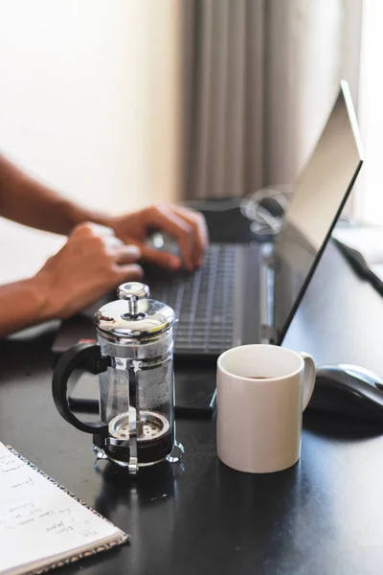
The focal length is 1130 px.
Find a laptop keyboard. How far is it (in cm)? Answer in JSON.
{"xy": [203, 303], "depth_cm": 140.2}
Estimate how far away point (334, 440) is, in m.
1.06
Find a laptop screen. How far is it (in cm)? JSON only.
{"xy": [316, 208], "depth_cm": 131.4}
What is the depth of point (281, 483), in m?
0.99
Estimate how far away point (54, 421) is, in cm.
110.2
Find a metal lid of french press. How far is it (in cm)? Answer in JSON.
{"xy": [134, 313], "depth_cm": 100.3}
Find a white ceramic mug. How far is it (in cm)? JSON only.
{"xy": [261, 406], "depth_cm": 98.9}
